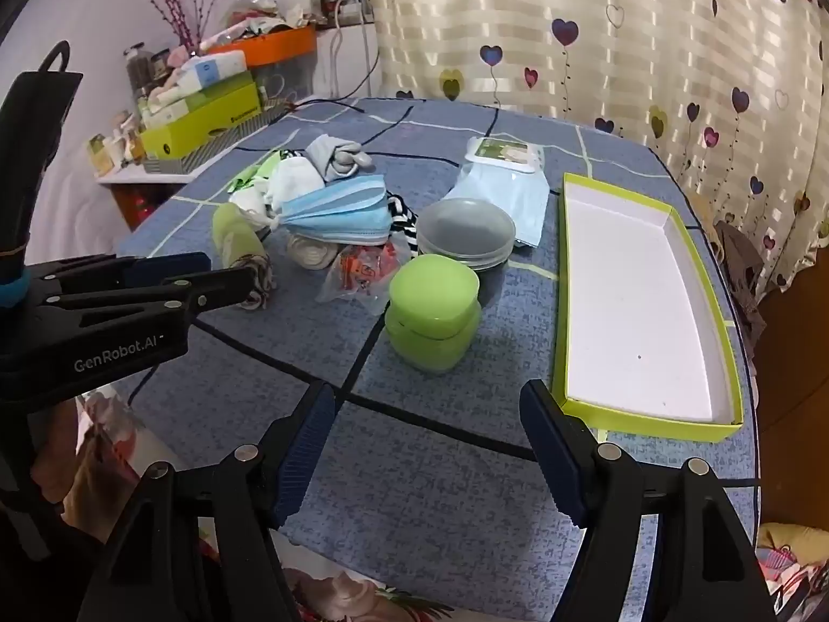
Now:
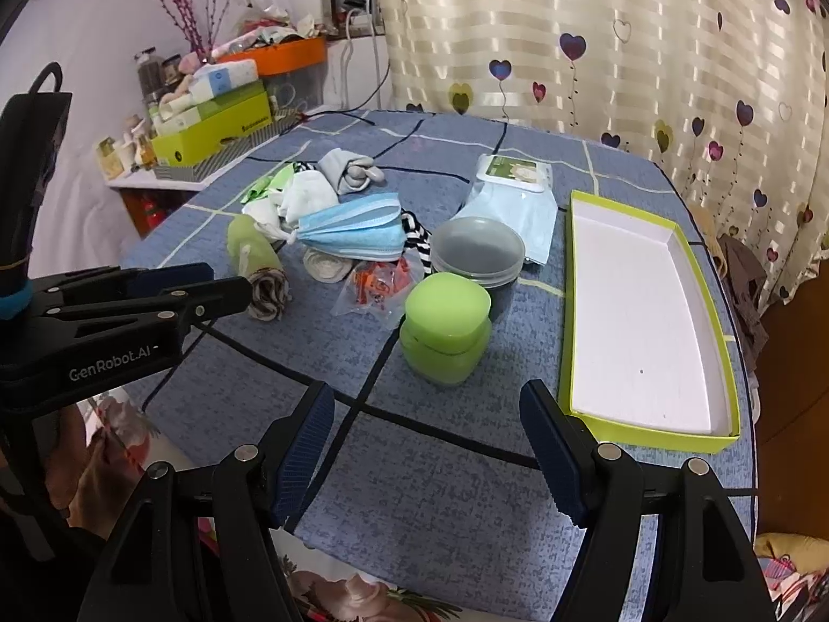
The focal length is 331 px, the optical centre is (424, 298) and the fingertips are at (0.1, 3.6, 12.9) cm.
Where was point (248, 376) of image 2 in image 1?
[232, 367]
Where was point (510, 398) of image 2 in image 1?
[502, 385]
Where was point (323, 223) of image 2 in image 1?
[307, 207]
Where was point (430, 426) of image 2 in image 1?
[418, 415]
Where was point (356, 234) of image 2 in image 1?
[340, 218]
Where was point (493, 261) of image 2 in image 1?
[482, 242]
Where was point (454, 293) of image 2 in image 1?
[442, 276]
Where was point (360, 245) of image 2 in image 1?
[345, 229]
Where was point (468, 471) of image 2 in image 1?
[459, 462]
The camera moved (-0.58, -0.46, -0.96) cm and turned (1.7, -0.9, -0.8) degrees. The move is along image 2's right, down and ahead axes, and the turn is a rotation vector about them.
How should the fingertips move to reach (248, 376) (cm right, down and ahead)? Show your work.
Match in image 1: (232, 367)
Lens distortion: too large to triangulate
Depth ≈ 22.4 cm
Right of the camera ≈ -13.5 cm
Down from the camera ≈ 6.0 cm
Offset = (right, down, depth) - fingertips = (-13.5, 6.0, 22.4) - (0.1, 3.6, 12.9) = (-13.6, 2.4, 9.5) cm
If I closed now, would that point be between the fingertips? no
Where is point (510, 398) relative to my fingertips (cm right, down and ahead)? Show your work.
Match in image 1: (502, 385)
Lens distortion: small
Without the rotation = (502, 385) rotated by (-1.7, 0.9, 0.8) degrees = (507, 397)
Shift in x = 507 - 510 = -3 px, too small to triangulate
Depth ≈ 21.4 cm
Right of the camera ≈ 5.9 cm
Down from the camera ≈ 6.8 cm
Offset = (right, down, depth) - fingertips = (5.9, 6.8, 21.4) - (0.1, 3.6, 12.9) = (5.8, 3.2, 8.5) cm
If I closed now, would that point be between the fingertips? no
